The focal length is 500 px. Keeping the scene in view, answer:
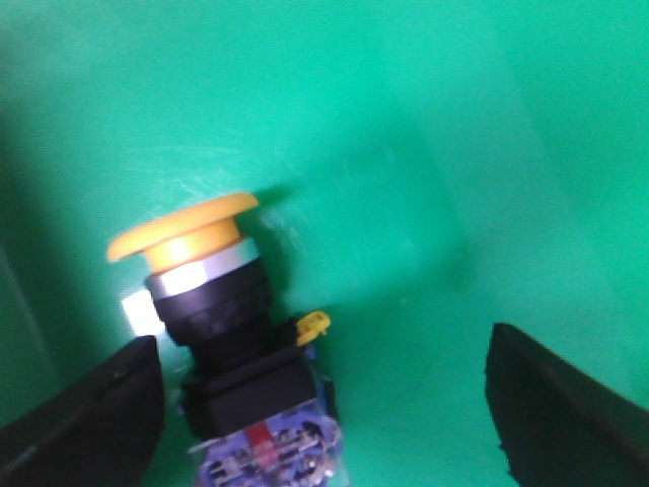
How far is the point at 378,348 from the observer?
153mm

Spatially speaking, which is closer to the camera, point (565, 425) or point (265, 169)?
point (565, 425)

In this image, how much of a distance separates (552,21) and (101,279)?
0.162m

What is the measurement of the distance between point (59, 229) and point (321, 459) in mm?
100

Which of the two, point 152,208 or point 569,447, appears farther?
point 152,208

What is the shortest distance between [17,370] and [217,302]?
6.4cm

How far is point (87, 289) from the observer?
15.0cm

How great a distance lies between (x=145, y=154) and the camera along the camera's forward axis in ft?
0.500

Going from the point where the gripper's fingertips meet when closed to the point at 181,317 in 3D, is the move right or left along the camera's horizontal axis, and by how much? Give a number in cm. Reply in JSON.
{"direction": "left", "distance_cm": 3.7}

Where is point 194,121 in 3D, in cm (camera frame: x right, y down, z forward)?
(-3.9, -3.4, 15.4)

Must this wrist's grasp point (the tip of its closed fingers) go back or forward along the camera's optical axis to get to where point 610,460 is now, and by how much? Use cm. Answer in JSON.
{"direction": "back", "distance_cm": 4.5}

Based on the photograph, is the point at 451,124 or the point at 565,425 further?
the point at 451,124

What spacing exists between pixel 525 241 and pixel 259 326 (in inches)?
3.44

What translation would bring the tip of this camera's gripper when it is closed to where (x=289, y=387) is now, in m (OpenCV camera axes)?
(-0.011, 0.007, 0.008)

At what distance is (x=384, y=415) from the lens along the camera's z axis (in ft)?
0.499

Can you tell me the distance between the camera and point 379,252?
0.154 m

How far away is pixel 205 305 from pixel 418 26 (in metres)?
0.108

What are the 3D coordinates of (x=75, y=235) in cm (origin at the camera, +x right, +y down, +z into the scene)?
(-7.3, 0.1, 15.0)

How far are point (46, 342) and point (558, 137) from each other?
0.167 meters

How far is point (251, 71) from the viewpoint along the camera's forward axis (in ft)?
0.509

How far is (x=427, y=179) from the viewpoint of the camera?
0.513 feet

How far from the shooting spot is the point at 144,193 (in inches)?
5.98

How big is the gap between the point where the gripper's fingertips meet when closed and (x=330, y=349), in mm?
36

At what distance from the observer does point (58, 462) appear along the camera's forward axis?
0.073 meters

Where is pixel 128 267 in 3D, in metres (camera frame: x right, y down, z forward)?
(-0.058, 0.011, 0.150)
